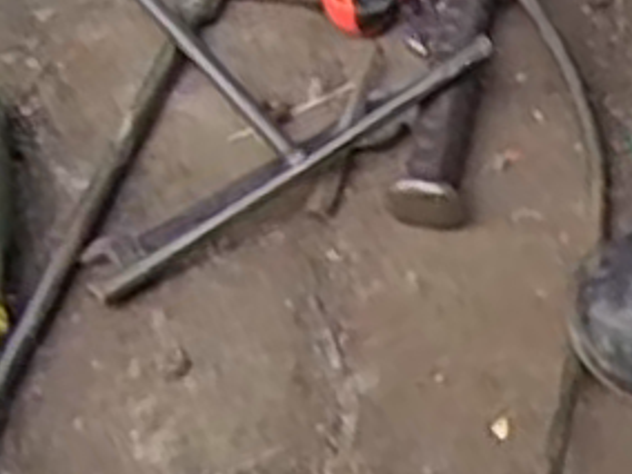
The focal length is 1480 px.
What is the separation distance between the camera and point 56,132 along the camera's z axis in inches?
24.72

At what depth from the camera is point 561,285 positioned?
57.0 centimetres

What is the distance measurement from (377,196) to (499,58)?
3.39 inches

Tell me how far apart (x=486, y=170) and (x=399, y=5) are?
93 mm

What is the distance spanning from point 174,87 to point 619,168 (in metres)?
0.19

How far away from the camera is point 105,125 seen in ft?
2.06

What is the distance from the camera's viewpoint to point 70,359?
0.56 metres

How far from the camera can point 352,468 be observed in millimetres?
529

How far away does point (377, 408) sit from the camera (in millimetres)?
542

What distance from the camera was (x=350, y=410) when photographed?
543 millimetres

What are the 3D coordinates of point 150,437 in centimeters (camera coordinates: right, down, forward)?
(-6.0, 7.2, 53.8)

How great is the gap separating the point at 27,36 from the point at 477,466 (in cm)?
28.7

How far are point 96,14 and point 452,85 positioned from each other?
0.17m

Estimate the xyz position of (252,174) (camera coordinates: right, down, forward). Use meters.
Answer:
(-0.026, -0.025, 0.601)

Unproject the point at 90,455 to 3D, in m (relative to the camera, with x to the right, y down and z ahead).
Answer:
(-0.081, 0.078, 0.536)

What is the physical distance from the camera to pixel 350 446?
53.4cm

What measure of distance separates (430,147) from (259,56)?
10.4 centimetres

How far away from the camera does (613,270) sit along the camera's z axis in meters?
0.53
